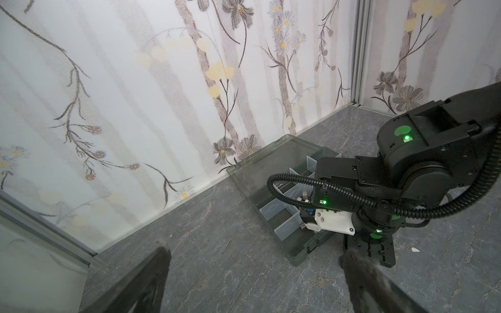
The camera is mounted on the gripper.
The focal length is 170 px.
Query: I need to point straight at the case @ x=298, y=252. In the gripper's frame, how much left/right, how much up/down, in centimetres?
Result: right by 9.7, down by 26.5
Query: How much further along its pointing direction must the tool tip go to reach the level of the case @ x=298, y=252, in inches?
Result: 7.5
